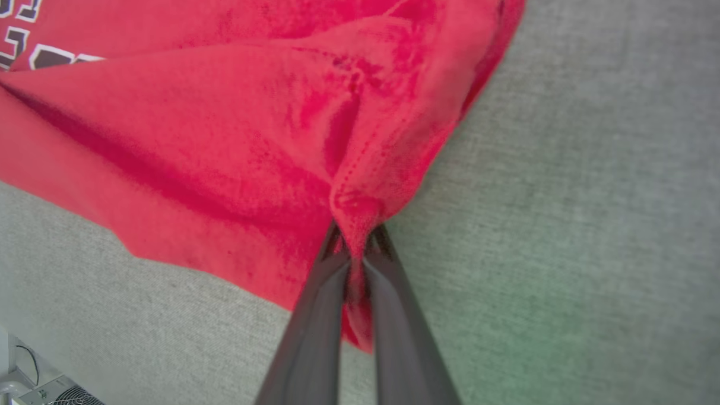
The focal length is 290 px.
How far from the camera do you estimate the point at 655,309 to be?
0.255 ft

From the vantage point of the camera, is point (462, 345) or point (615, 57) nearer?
point (615, 57)

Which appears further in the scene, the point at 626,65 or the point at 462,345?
the point at 462,345

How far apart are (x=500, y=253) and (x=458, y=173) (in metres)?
0.03

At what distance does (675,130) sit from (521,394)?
3.38 inches

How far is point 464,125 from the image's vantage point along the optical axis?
0.08 m

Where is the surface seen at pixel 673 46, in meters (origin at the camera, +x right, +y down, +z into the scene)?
(0.079, -0.039, 0.070)

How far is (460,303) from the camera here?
0.09 m

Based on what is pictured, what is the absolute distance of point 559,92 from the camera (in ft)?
0.25

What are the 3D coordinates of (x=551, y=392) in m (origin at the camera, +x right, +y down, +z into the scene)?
(0.059, 0.058, 0.088)

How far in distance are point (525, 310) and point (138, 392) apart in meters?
0.22

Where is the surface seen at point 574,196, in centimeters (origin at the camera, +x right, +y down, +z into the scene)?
(5.8, -0.2, 7.9)

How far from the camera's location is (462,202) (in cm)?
8.9

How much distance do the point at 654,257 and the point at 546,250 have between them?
2.6 cm

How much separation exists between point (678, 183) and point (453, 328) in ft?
0.23

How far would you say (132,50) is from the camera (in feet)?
0.40

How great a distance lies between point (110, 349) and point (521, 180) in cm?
24.1

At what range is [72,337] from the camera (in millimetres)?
184

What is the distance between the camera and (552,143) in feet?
0.26

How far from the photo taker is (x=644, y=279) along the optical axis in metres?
0.08
